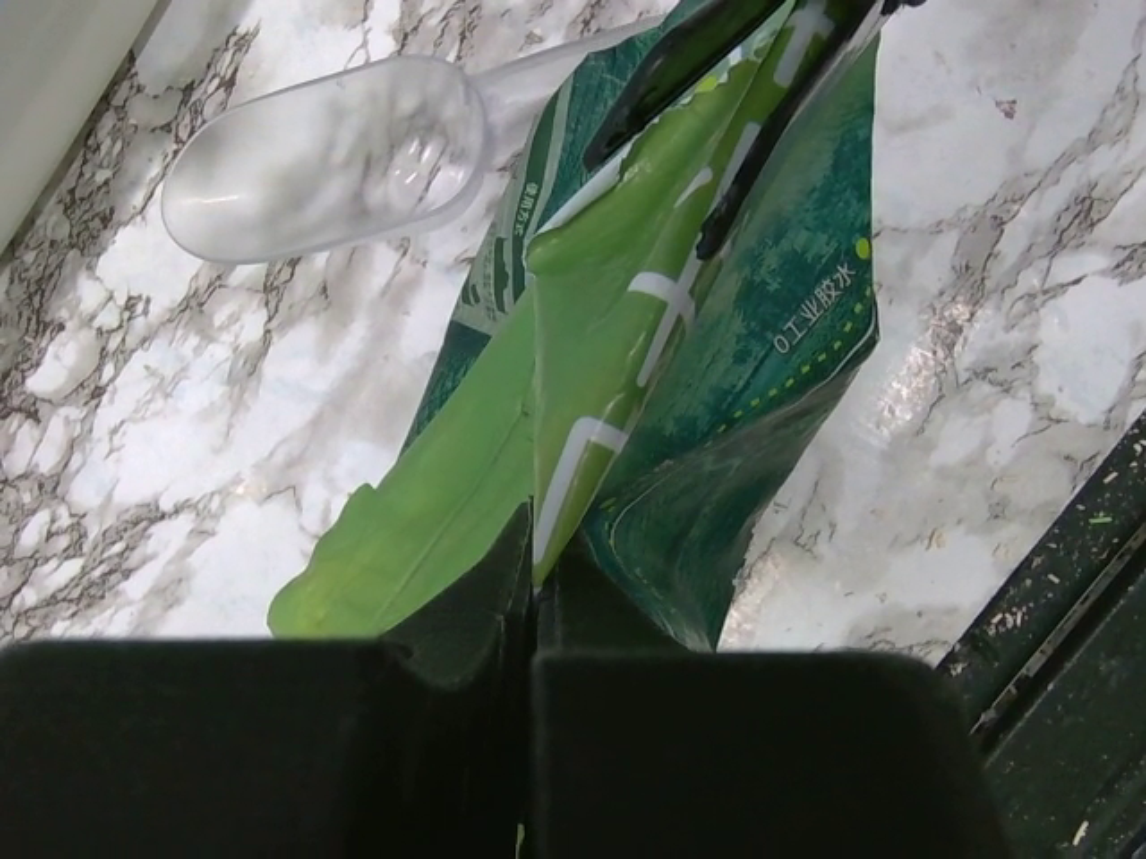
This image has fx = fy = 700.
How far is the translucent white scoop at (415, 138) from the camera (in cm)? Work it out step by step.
True size ≈ 7.1 cm
Endpoints: (400, 58), (433, 229)
Size in pixels = √((433 − 400)² + (229 − 58)²) = 174 px
Depth = focal length × true size ÷ size in pixels = 700 × 7.1 ÷ 174 = 28.6 cm
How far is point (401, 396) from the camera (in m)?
0.289
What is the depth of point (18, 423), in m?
0.307
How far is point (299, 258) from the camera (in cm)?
29.2
